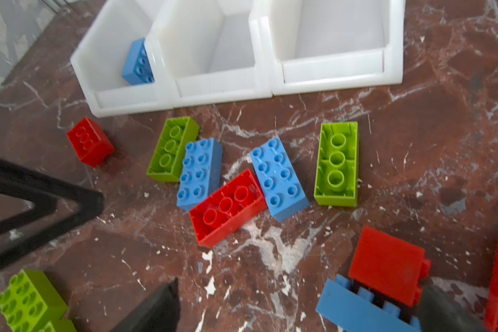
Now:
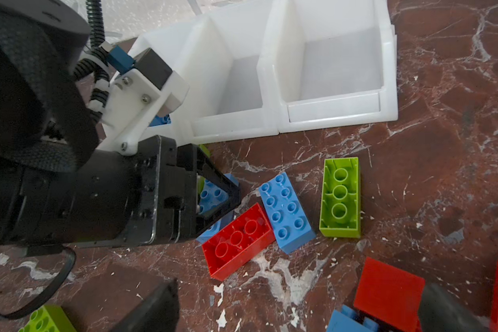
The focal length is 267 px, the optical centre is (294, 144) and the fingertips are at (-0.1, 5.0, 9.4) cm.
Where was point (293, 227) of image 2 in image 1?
[286, 194]
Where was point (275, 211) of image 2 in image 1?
[267, 177]
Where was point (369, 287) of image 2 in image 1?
[365, 257]
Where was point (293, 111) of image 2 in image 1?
[289, 70]
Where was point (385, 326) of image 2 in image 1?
[381, 296]
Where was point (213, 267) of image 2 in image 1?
[201, 234]
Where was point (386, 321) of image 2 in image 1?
[382, 291]
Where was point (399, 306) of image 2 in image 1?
[396, 276]
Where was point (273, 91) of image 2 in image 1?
[266, 49]
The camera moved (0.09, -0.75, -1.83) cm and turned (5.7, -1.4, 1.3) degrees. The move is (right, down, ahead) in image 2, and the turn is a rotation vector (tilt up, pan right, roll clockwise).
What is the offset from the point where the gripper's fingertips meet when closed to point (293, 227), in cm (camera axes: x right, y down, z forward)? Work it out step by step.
Same point in image 1: (286, 194)
Lens distortion: small
Without the rotation = (286, 194) rotated by (-5.7, 1.4, -1.3) degrees = (294, 222)
Shift in y = 222 - 227 = -5 px, too small to triangulate
Depth ≈ 23.1 cm
Right of the camera ≈ -0.1 cm
Down from the camera ≈ 6.7 cm
Offset = (right, down, depth) - fingertips = (-0.1, 6.7, 23.1) - (-0.1, 5.0, 9.4) = (0.0, 1.7, 13.7) cm
Is that point where the fingertips would close? no
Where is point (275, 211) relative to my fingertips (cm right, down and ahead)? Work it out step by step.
Same point in image 1: (267, 177)
Lens distortion: small
Without the rotation = (267, 177) rotated by (-5.7, 1.4, -1.3) degrees = (274, 205)
Shift in y = 205 - 211 = -6 px, too small to triangulate
Depth ≈ 24.3 cm
Right of the camera ≈ -1.8 cm
Down from the camera ≈ 5.7 cm
Offset = (right, down, depth) - fingertips = (-1.8, 5.7, 24.3) - (-0.1, 5.0, 9.4) = (-1.7, 0.7, 14.9) cm
Is that point where the fingertips would close? no
